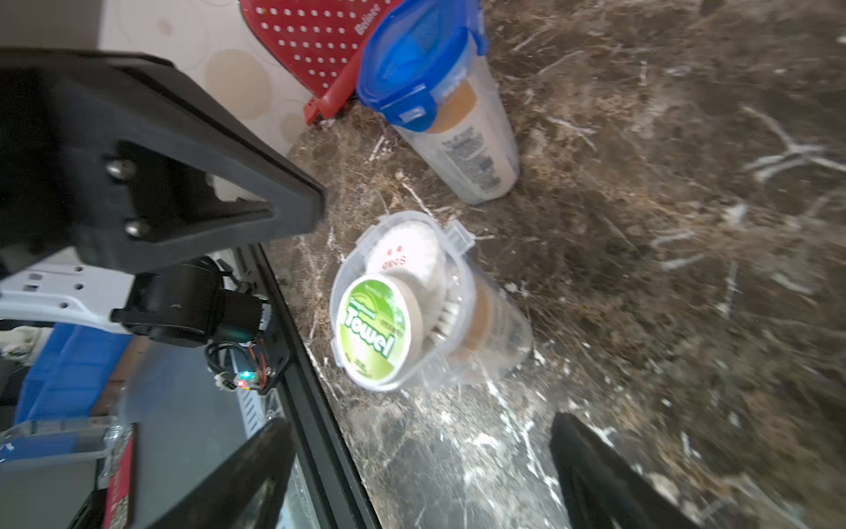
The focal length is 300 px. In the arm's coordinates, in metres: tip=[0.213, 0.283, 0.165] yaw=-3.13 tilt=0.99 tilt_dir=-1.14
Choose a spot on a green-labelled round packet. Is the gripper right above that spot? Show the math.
Green-labelled round packet: at (380, 324)
Going straight down, the gripper lands at: (536, 415)
Gap right in the image ≈ -0.027 m
Gap up in the image ≈ 0.036 m
Image right, in the arm's axes = (cos(yaw), sin(yaw)) = (cos(-3.13), sin(-3.13)) = (-1.000, -0.012)
Image up, in the arm's axes = (-sin(yaw), cos(yaw)) = (0.012, -1.000)
Move = gap right × image right + gap up × image up = -0.027 × (-1.000, -0.012) + 0.036 × (0.012, -1.000) = (0.027, -0.036) m
Target = tip + move = (0.213, 0.283) + (0.027, -0.036) = (0.240, 0.247) m
Distance to move = √(0.027² + (-0.036)²) = 0.045 m
Lined up (within 0.02 m)? 0.045 ≥ 0.02, so no
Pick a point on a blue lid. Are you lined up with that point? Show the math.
Blue lid: at (418, 41)
Going straight down, the gripper lands at: (536, 415)
Gap right in the image ≈ -0.009 m
Gap up in the image ≈ 0.197 m
Image right, in the arm's axes = (cos(yaw), sin(yaw)) = (cos(-3.13), sin(-3.13)) = (-1.000, -0.012)
Image up, in the arm's axes = (-sin(yaw), cos(yaw)) = (0.012, -1.000)
Move = gap right × image right + gap up × image up = -0.009 × (-1.000, -0.012) + 0.197 × (0.012, -1.000) = (0.011, -0.197) m
Target = tip + move = (0.213, 0.283) + (0.011, -0.197) = (0.224, 0.086) m
Distance to move = √(0.011² + (-0.197)²) = 0.197 m
Lined up (within 0.02 m)? 0.197 ≥ 0.02, so no
